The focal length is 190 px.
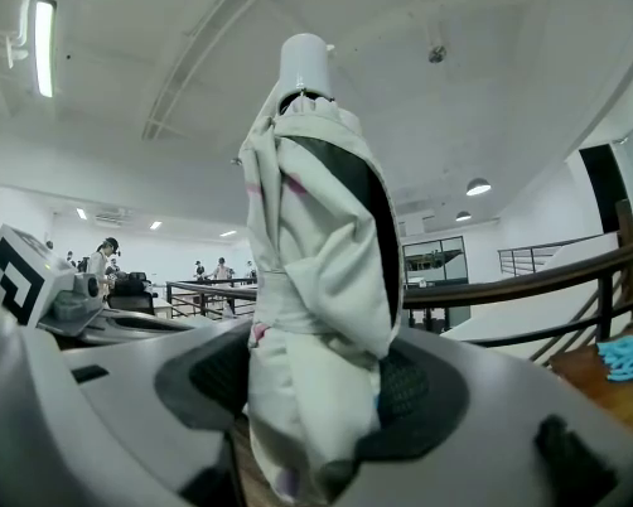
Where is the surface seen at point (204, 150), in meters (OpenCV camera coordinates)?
(-2.341, -2.100, 3.228)

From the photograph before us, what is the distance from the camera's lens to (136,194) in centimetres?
246.0

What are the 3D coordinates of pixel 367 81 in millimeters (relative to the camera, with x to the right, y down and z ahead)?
(804, -2511, 2100)

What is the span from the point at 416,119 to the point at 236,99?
128.89 inches

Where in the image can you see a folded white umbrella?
[319, 270]

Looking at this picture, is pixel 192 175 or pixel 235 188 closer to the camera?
pixel 192 175

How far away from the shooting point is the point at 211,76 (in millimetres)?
1681

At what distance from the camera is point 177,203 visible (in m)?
3.123

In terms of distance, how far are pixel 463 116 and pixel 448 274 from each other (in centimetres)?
593.6

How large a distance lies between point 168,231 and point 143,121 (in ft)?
16.729

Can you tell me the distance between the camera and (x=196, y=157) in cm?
316.9

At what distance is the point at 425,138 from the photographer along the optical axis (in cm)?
338.4

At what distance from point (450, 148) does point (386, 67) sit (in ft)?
9.338

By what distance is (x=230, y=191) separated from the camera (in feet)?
12.926

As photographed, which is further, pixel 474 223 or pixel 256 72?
pixel 474 223

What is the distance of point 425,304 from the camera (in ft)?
2.567

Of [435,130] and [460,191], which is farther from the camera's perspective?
[460,191]

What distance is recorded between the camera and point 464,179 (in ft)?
15.578
